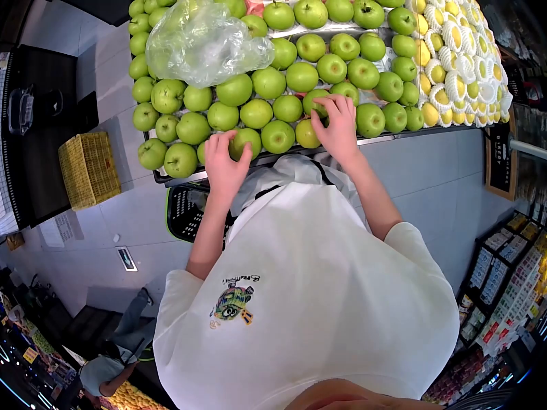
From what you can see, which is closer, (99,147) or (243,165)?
(243,165)

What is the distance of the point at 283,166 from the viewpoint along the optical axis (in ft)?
1.78

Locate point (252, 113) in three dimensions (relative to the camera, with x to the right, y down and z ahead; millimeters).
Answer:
(-46, -206, 442)

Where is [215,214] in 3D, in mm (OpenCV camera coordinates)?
(-117, 19, 416)

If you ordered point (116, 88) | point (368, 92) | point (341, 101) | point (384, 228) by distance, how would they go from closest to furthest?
point (341, 101), point (384, 228), point (368, 92), point (116, 88)

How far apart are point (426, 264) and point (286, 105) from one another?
1.404 ft

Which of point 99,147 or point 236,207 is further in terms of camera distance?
point 99,147

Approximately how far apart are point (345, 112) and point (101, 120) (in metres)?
1.89

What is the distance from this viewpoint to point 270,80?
0.40 m

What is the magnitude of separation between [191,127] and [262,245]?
313 millimetres

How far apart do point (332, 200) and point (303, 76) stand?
0.916ft

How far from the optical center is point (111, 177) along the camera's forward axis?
135.5 centimetres

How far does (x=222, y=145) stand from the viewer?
15.39 inches

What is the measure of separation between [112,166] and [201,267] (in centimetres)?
158.2

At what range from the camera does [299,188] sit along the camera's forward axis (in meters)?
0.41

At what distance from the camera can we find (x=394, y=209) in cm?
40.7

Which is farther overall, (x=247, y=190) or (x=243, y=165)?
(x=247, y=190)

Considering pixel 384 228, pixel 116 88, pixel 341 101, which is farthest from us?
pixel 116 88

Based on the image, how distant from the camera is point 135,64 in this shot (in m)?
0.37

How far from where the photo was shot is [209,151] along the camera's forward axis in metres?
0.40

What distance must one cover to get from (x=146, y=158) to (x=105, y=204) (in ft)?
5.68

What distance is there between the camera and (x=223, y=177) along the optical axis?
15.67 inches

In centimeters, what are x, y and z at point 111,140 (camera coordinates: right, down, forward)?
(-136.8, -53.0, 133.3)
